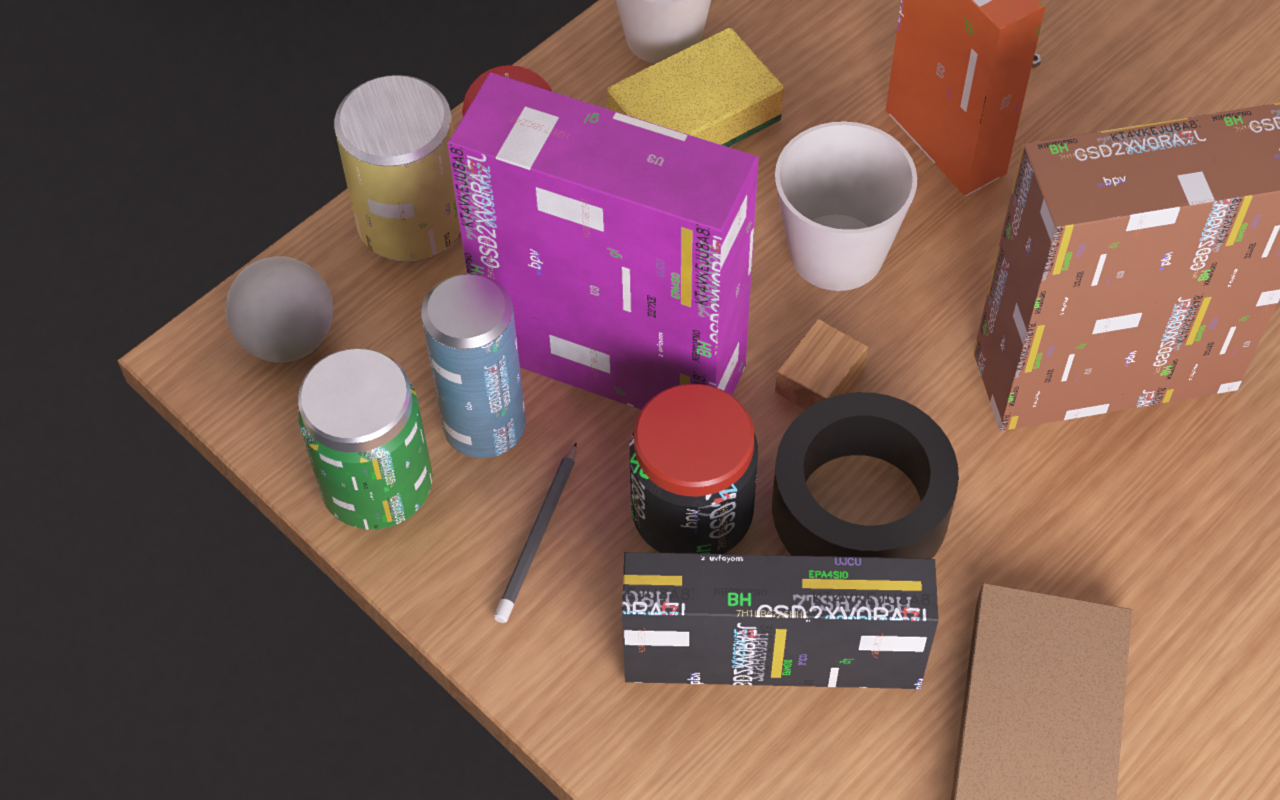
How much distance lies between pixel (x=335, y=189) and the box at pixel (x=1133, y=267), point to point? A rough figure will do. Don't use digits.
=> one hundred thirty-five centimetres
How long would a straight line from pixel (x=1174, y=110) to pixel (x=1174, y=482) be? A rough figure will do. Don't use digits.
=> thirty centimetres
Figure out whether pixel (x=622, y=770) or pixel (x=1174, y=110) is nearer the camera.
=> pixel (x=622, y=770)
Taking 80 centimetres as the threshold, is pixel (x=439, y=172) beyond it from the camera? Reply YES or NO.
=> YES
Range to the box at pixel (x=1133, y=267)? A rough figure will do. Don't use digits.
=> one hundred twelve centimetres
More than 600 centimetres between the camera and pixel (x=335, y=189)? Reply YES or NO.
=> NO
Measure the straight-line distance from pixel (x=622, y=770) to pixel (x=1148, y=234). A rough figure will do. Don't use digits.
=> forty-two centimetres
